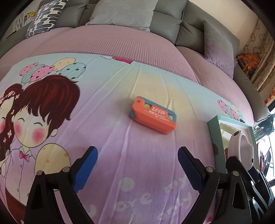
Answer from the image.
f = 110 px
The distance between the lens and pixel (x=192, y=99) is 0.22 meters.
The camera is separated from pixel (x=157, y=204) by 0.10 meters.
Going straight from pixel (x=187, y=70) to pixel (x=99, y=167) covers 0.40 meters.
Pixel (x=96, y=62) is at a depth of 0.20 meters.
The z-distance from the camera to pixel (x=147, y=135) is 0.15 meters.
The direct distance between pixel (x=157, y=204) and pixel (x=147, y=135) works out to 0.10 meters.
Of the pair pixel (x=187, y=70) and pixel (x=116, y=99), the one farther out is pixel (x=187, y=70).
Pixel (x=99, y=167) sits 0.11 meters from the camera.
